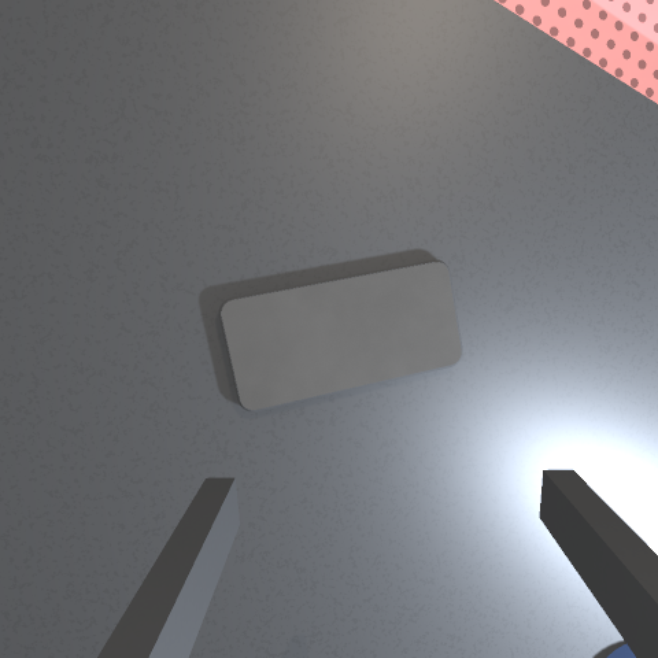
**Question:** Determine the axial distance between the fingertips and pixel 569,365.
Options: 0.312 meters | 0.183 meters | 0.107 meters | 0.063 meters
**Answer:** 0.183 meters

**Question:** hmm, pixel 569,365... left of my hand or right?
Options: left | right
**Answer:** right

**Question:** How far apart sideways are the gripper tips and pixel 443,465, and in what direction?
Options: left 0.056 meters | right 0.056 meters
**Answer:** right 0.056 meters

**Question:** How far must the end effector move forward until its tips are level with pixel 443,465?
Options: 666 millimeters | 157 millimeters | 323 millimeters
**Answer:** 157 millimeters

